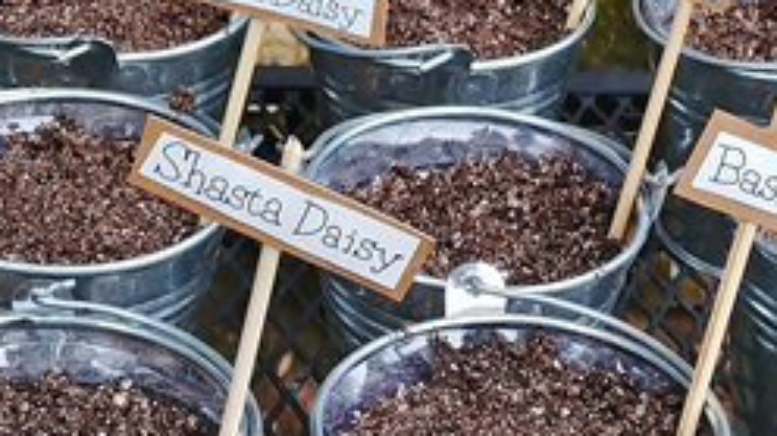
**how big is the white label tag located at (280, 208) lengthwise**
About 8.3 centimeters.

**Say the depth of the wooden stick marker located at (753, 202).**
About 59.7 centimeters.

